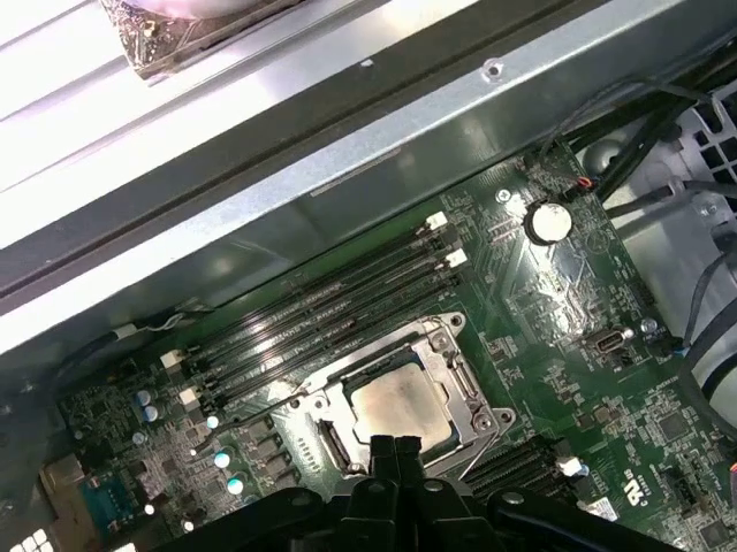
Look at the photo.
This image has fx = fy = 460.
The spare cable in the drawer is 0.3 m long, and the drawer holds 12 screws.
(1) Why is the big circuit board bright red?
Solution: The big circuit board is actually green, not red.
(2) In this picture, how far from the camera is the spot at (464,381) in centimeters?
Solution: 23.0 cm
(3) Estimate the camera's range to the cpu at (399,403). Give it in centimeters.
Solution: 22.8 cm
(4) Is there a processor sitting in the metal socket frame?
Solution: Yes, a processor is seated in the metal socket frame.
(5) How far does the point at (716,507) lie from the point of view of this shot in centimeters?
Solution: 23.1 cm
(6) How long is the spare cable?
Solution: The spare cable is 0.3 m long.
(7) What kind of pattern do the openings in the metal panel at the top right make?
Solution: A grid of dark holes
